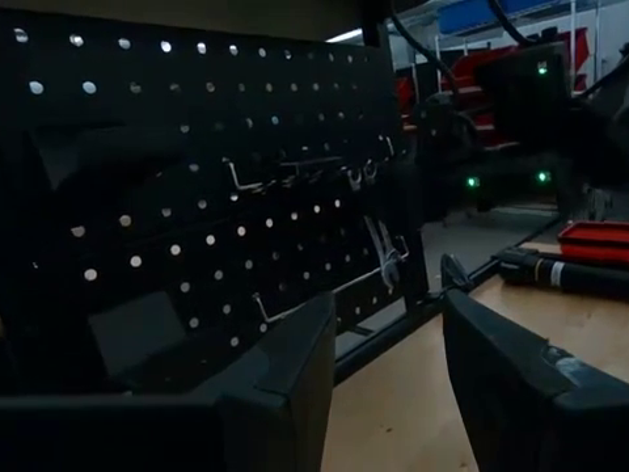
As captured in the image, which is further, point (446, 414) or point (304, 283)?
point (304, 283)

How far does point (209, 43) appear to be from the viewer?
37.8 centimetres

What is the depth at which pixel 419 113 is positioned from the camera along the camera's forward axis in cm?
37.5

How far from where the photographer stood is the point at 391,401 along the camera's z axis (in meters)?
0.41

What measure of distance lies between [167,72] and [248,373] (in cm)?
34.3

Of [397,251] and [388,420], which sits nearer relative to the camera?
[388,420]

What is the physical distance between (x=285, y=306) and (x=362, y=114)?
245mm

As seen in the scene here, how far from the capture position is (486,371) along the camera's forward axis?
3.01 inches

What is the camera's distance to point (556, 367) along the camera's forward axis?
0.06 m

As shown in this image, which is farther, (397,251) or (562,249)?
(562,249)

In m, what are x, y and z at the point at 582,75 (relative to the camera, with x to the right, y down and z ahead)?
(1.846, -1.110, 2.745)

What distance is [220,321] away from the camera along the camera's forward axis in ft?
1.26

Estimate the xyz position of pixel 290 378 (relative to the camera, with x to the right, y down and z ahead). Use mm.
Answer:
(-3, 21, 63)

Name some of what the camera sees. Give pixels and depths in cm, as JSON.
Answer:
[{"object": "red box", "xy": [602, 239], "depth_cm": 64.2}]

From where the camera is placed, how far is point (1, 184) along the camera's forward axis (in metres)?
0.28

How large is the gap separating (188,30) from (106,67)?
0.259ft

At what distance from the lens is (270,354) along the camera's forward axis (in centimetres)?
7.1

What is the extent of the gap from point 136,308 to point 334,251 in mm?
214
